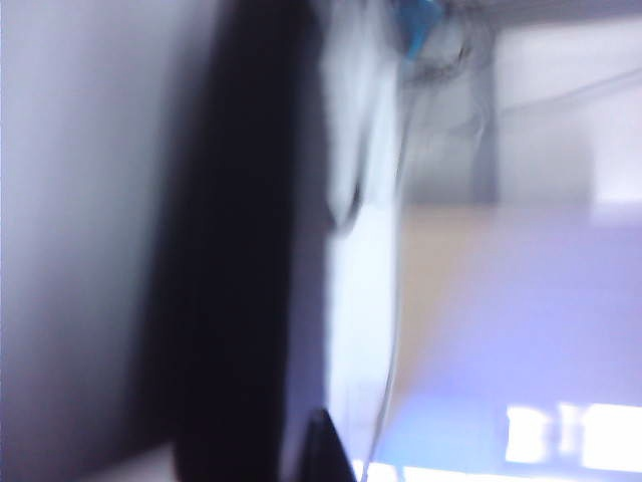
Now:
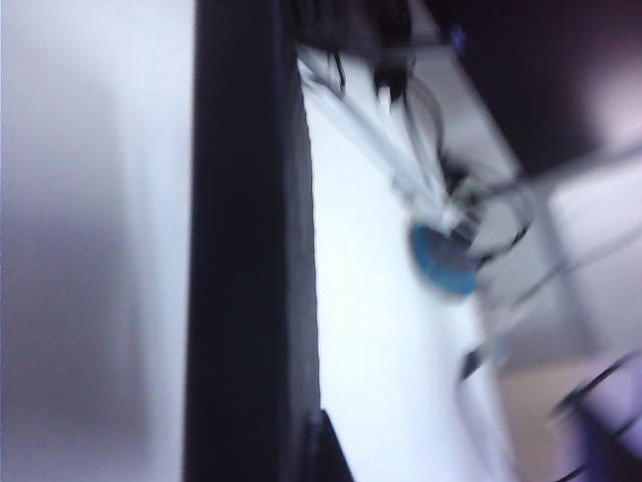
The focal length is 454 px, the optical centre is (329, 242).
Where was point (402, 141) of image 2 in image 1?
out of view
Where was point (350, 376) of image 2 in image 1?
out of view
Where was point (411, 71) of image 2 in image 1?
out of view
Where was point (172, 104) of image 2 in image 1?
out of view
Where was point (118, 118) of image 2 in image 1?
out of view
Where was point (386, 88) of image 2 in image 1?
out of view
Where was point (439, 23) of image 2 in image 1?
out of view
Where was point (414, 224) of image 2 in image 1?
out of view
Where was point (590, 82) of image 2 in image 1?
out of view
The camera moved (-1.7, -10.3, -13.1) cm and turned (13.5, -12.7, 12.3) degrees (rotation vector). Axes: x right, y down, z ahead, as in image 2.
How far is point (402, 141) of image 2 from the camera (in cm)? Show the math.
Match in image 1: out of view, so can't triangulate
Depth: about 45.9 cm
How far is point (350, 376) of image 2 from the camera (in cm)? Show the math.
Match in image 1: out of view, so can't triangulate
Depth: about 23.7 cm
